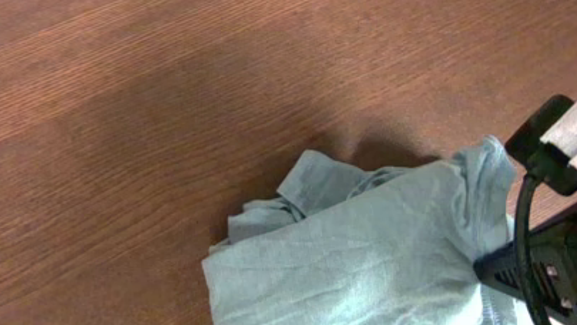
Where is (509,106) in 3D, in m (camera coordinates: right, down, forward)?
(0.183, -0.046, 0.395)

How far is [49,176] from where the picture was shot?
301mm

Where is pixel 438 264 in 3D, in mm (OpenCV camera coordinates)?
(97, 66, 300)

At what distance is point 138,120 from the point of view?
0.322 metres

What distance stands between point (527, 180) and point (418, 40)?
183mm

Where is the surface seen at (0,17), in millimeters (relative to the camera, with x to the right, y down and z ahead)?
(-198, -100, 316)

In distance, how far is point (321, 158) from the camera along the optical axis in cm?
33.0

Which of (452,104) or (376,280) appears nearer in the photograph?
(376,280)

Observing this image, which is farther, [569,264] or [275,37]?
[275,37]

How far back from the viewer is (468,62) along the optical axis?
39.5 centimetres

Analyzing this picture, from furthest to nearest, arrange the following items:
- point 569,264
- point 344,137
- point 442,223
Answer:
point 344,137, point 442,223, point 569,264

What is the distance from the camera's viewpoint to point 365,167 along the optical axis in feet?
1.159

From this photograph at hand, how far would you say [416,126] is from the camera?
371 millimetres

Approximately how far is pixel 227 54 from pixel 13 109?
5.98 inches

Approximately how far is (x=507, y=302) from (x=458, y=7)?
0.796 feet

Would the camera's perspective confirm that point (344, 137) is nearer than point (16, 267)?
No

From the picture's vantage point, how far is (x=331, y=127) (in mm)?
354

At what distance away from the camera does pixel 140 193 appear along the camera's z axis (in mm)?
312

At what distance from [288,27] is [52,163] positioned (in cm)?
19.8

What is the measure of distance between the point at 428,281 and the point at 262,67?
191mm

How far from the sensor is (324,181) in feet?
1.070

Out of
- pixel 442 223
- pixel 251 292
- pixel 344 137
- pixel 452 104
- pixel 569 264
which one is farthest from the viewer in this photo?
pixel 452 104

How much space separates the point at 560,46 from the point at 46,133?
1.392ft
